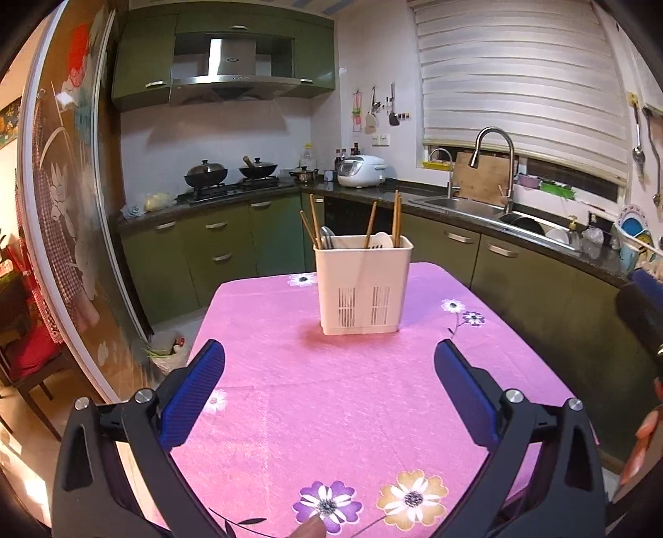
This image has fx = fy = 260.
Question: pixel <181, 100> or pixel <357, 265> nearer to camera
Answer: pixel <357, 265>

Question: How far is pixel <220, 181> from where the picture was taken in meters? A rough figure will do.
Answer: 1.6 metres

Question: please estimate depth for pixel <343, 381>
Answer in meters. A rough figure will do.
Answer: 0.3 metres

Question: How much is the distance from pixel <357, 265> to pixel <181, 100> in meters? A rough figure will do.
Answer: 2.0 metres

Question: Can you tell how far pixel <357, 128> is from the camera in meters? A rough figure will do.
Answer: 1.9 metres

Question: Checking: how far is pixel <205, 278> from my camera right now in meters? A rough figure will do.
Answer: 1.6 metres

